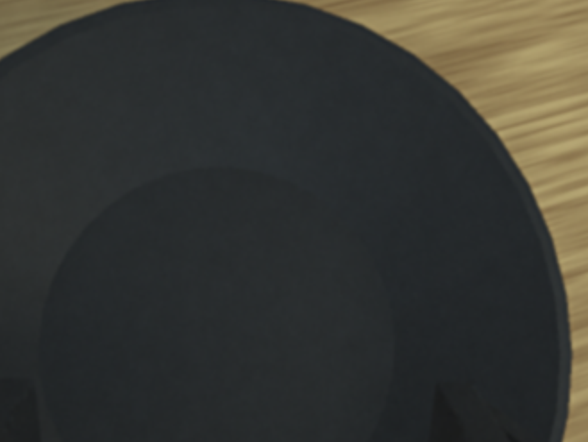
the plate at (210, 305) depth (from camera): 0.145 metres
camera range to the spot at pixel (424, 149): 0.148 metres
camera-to-spot at pixel (374, 428) distance: 0.152 metres
closer to camera (the spot at pixel (506, 68) vs the spot at pixel (136, 110)): The spot at pixel (136, 110)
the spot at pixel (294, 407) depth from viewpoint: 0.148 metres
